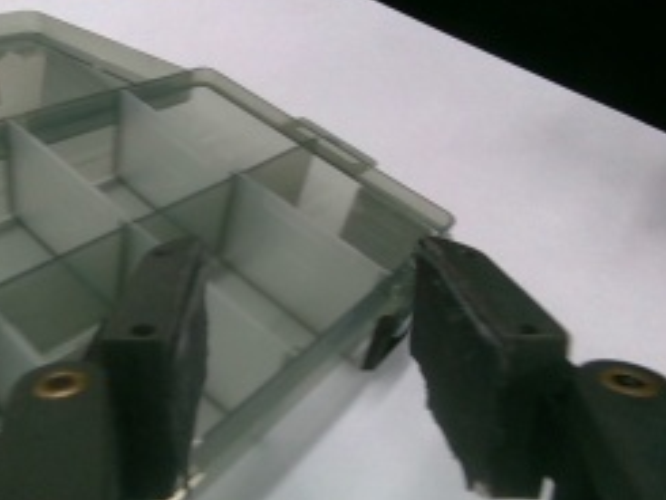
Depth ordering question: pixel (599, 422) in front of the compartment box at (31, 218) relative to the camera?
Yes
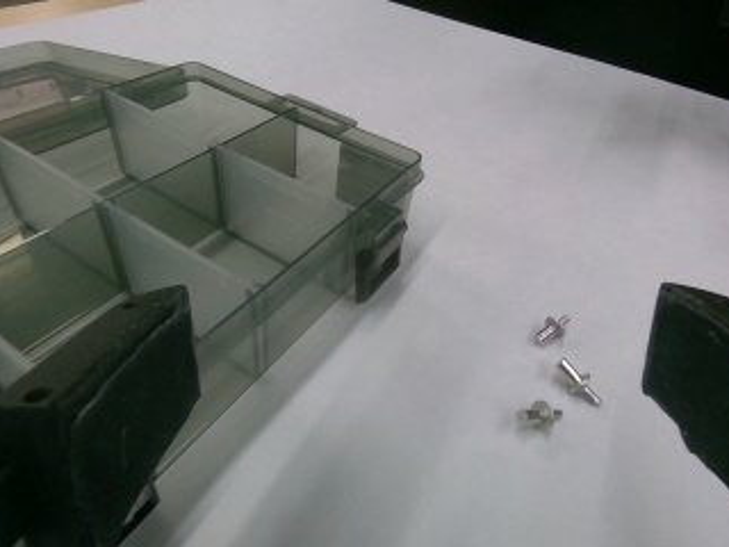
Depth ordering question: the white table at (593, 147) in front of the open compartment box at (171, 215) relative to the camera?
No
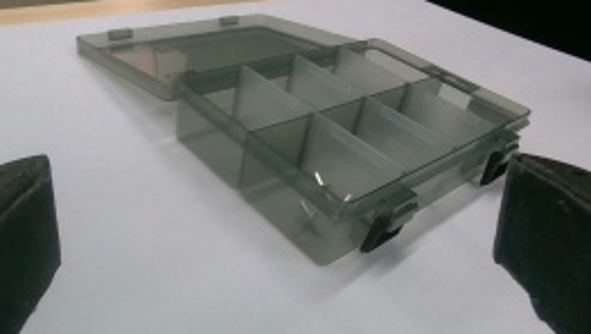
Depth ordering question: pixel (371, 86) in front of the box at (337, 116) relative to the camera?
No
